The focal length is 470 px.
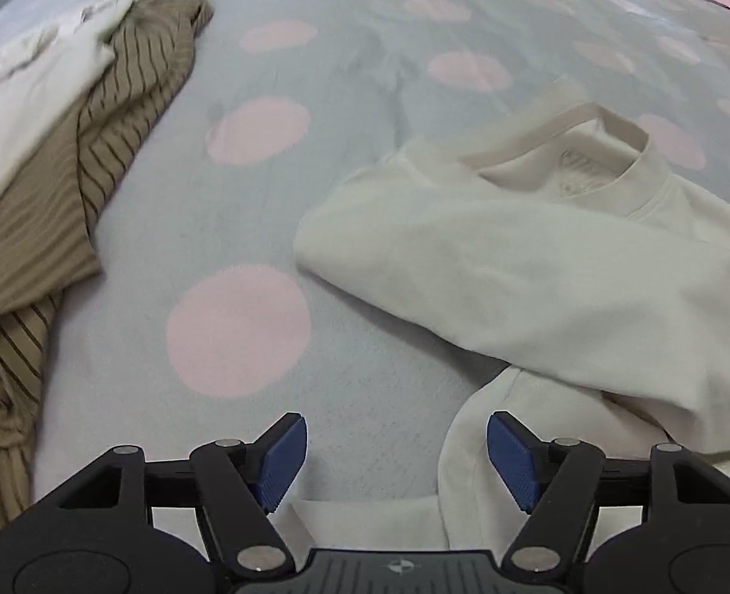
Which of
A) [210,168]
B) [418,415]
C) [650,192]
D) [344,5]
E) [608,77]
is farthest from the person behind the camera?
[344,5]

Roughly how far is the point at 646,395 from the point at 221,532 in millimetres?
144

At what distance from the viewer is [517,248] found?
19.1cm

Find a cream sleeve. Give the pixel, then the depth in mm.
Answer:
(473, 494), 159 mm

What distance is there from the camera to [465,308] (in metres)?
0.195

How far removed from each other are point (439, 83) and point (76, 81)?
29.9 centimetres

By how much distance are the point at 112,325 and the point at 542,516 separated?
0.714 ft

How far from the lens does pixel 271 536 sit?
0.214 feet

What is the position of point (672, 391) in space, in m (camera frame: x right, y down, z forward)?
(0.107, 0.033, 0.135)

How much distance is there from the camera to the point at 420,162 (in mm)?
267

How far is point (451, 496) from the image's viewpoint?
6.28 inches

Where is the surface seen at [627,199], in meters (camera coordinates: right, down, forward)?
(0.147, -0.057, 0.230)

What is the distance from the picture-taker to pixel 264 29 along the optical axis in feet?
1.280

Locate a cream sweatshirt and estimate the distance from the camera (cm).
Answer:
(554, 268), 18.0 cm

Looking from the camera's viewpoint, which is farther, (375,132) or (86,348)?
(375,132)

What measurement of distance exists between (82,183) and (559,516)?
0.298 m

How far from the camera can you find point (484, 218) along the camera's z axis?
0.202 meters

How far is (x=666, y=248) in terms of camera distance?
0.175 metres

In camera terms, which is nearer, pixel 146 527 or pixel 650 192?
pixel 146 527
